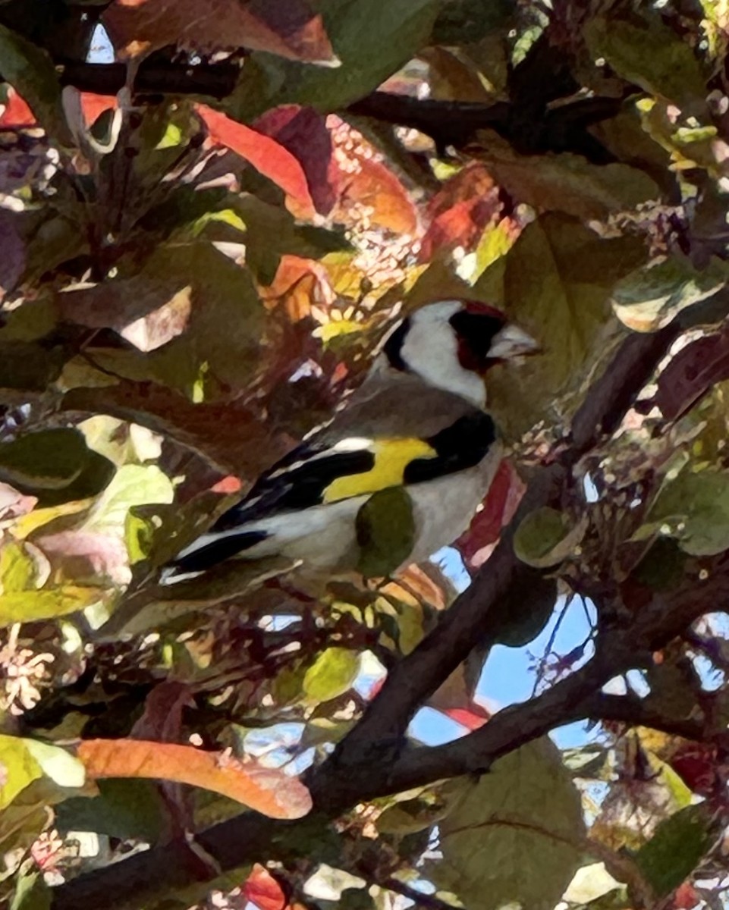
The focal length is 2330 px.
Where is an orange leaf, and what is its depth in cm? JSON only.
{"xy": [199, 773], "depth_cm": 57.8}
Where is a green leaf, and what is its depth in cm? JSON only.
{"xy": [554, 315], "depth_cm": 67.9}
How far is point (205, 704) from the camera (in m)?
0.679
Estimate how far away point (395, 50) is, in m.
0.589
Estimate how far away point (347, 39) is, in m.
0.592
